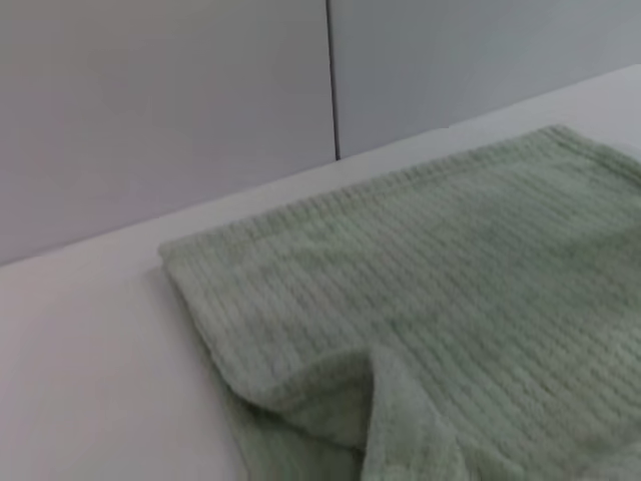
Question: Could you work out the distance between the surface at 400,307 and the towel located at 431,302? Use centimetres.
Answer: 1.9

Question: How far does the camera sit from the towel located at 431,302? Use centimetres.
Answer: 36.0

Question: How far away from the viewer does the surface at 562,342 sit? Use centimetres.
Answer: 33.0

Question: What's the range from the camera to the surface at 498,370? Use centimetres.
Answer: 31.8

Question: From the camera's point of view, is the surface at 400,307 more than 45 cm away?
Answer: No.

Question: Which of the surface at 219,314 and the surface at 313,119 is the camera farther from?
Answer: surface at 313,119

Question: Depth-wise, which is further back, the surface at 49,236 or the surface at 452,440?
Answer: surface at 49,236

